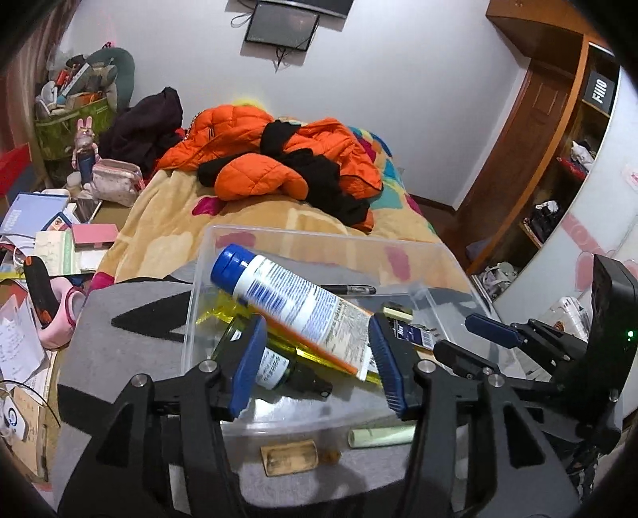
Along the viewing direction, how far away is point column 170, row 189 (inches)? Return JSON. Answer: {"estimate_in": 21.0}
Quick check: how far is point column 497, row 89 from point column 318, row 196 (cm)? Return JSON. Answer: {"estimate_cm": 227.1}
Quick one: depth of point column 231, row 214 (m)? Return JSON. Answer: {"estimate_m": 0.485}
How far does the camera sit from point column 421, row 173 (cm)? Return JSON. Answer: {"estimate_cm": 202.1}
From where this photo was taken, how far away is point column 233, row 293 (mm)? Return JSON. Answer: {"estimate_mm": 161}
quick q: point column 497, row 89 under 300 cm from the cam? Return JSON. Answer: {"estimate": true}
